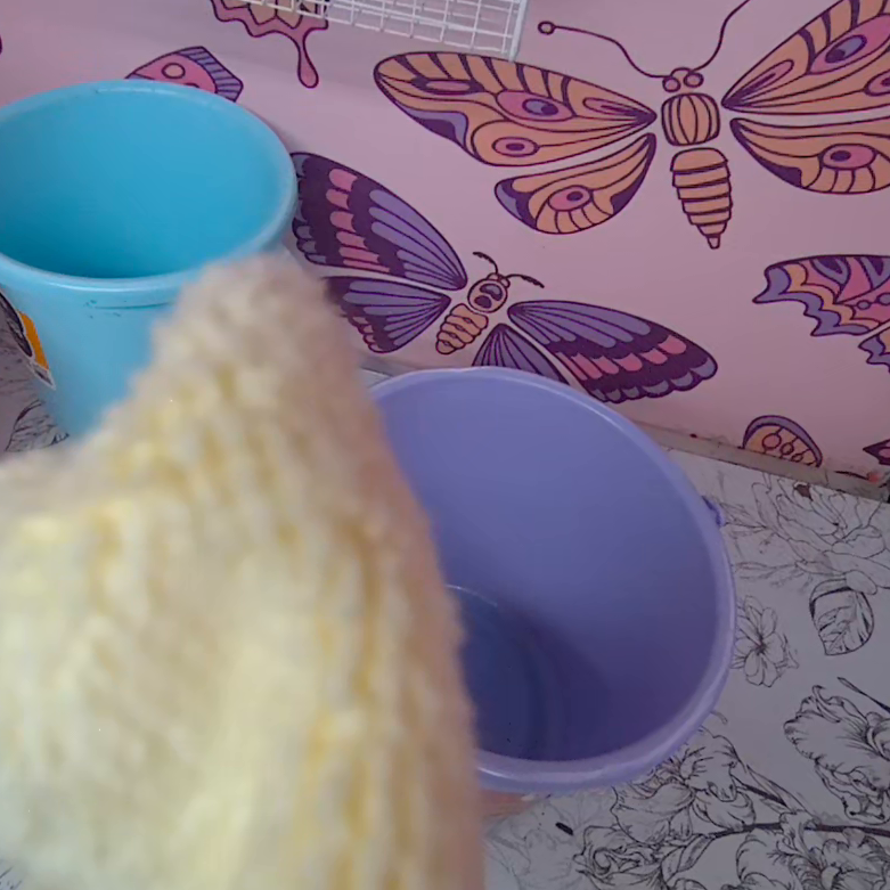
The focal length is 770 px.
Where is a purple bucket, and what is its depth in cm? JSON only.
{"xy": [574, 525], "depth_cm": 44.9}
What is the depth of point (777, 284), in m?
0.561
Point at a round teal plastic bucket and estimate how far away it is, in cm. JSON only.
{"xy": [104, 188], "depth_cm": 56.2}
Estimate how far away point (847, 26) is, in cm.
44.6
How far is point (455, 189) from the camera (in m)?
0.569
